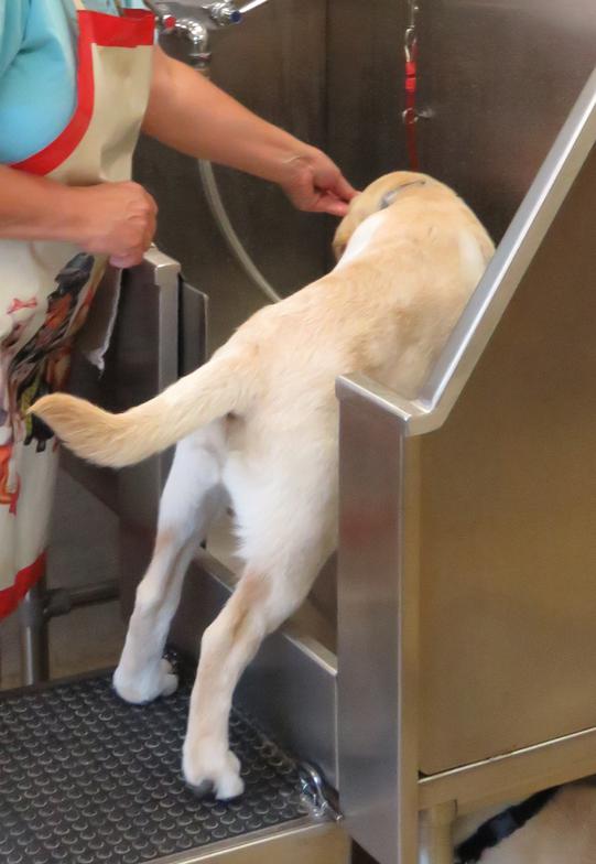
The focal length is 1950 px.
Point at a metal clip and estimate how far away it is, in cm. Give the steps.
Pixel: (317, 795)
Endpoints: (302, 763), (333, 821)
Apparent span = sqrt((333 - 302)**2 + (821 - 763)**2) = 66 px
Physical span ~ 8.0 cm
Depth = focal length * physical span / apparent span = 1950 * 8.0 / 66 = 236.4 cm
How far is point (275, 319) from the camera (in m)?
2.320
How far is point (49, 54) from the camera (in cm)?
236.7
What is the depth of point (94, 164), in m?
2.460
